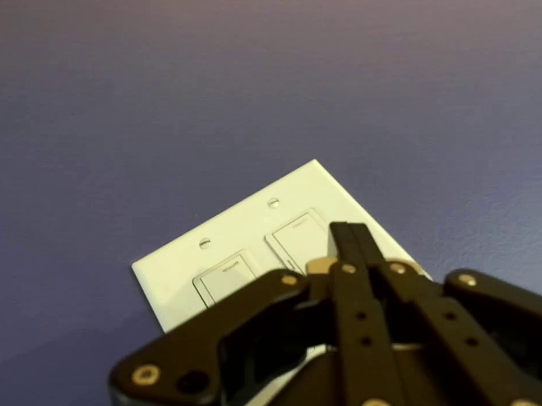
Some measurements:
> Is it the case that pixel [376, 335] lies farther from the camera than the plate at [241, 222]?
No
